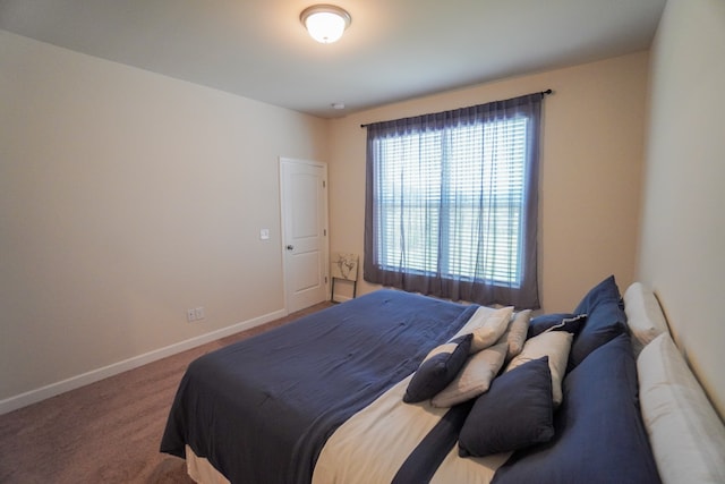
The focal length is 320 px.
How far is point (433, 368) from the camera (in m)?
1.30
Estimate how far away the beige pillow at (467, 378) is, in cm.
129.3
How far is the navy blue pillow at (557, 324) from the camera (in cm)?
185.0
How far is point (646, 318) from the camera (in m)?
1.47
